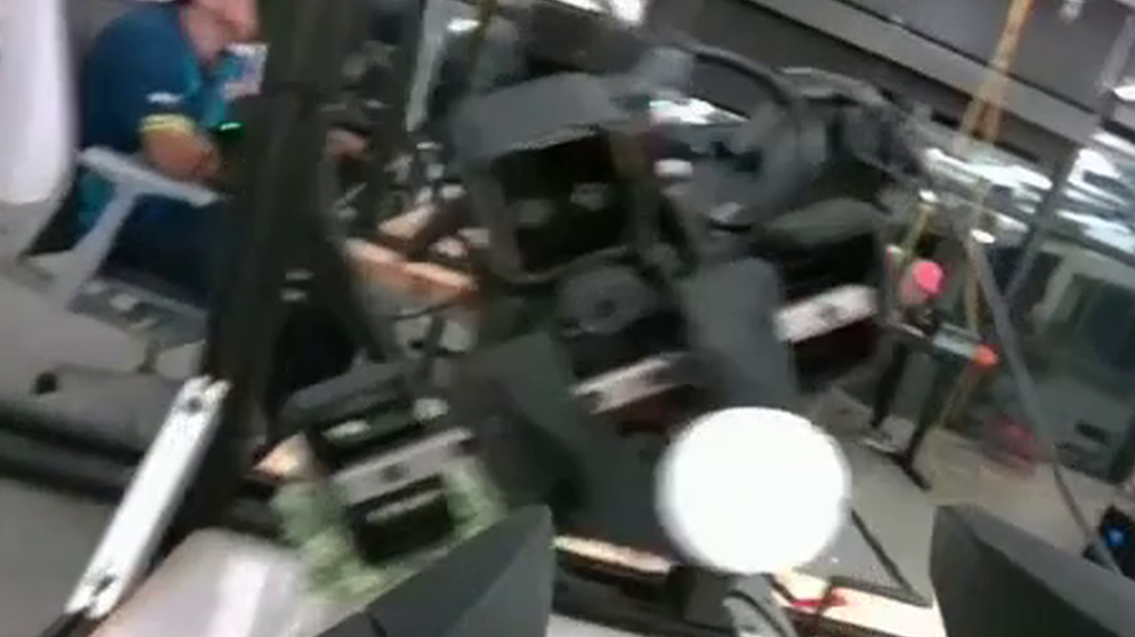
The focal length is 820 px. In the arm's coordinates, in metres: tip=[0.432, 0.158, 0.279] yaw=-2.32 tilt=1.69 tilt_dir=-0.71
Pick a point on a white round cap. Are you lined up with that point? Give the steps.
White round cap: at (754, 479)
Where the gripper would land if lowered vertically: below the image
Error right in the image ≈ 0.007 m
Error up in the image ≈ 0.064 m
Image right, in the arm's axes = (cos(yaw), sin(yaw)) = (cos(-2.32), sin(-2.32)) = (-0.681, -0.732)
Image up, in the arm's axes = (-sin(yaw), cos(yaw)) = (0.732, -0.681)
Move = error right · image right + error up · image up = 0.007 · (-0.681, -0.732) + 0.064 · (0.732, -0.681) = (0.042, -0.049) m
New position = tip + move = (0.432, 0.158) + (0.042, -0.049) = (0.474, 0.109) m
Distance to move = √(0.042² + (-0.049)²) = 0.065 m
Lined up (within 0.02 m)? 0.065 ≥ 0.02, so no
